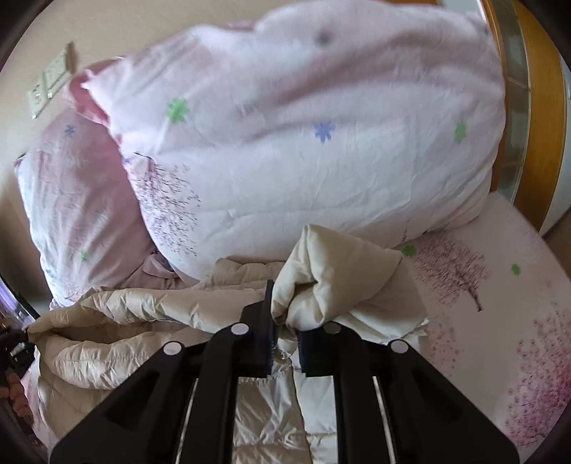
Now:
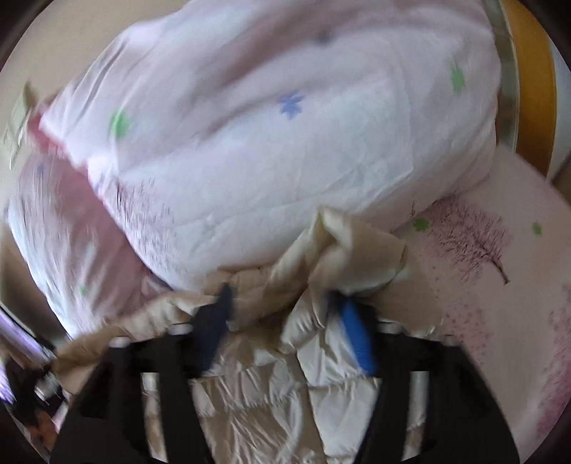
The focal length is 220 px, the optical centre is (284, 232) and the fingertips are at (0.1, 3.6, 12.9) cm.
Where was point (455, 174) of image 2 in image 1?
[446, 211]
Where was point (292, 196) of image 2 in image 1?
[309, 205]
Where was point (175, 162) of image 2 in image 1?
[214, 156]
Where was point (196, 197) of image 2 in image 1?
[225, 190]
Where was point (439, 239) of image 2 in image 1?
[424, 266]
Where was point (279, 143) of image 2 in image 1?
[308, 160]
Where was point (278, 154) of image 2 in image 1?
[305, 169]
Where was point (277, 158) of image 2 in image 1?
[304, 172]
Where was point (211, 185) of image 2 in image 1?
[241, 182]
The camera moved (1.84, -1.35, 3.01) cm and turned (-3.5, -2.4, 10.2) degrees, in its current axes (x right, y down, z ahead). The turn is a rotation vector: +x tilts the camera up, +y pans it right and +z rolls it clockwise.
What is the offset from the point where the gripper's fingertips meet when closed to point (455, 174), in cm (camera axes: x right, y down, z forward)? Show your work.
Same point in image 1: (446, 211)
Lens distortion: too large to triangulate
Depth by eye: about 17.2 cm
Right of the camera: about 18.1 cm
Down from the camera: about -6.0 cm
Offset = (right, down, depth) - fingertips = (18.1, -6.0, 17.2) - (0.1, 3.6, 12.9) = (18.0, -9.6, 4.3) cm
Is that point where the fingertips would close? no
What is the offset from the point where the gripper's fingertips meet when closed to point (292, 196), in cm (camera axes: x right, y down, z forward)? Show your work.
Same point in image 1: (309, 205)
Lens distortion: small
Without the rotation = (309, 205) rotated by (3.5, 2.4, -10.2) degrees = (312, 186)
Parallax in x = 312 - 292 = 20 px
Pixels from centre = 312 - 284 = 28 px
Depth = (focal length * move right - pixels from centre * move ahead) / parallax = (220 * 1.84 - 28 * 3.01) / 20 = (404.8 - 84.28) / 20 = 320.52 / 20 = 16.0 cm
Right of the camera = (x - centre x) * depth / focal length = (292 - 284) * 16.0 / 220 = 0.6 cm
Down from the camera = (y - centre y) * depth / focal length = (196 - 232) * 16.0 / 220 = -2.6 cm
Offset = (right, down, depth) - fingertips = (0.6, -2.6, 16.0) - (0.1, 3.6, 12.9) = (0.5, -6.2, 3.1) cm
Is that point where the fingertips would close? no
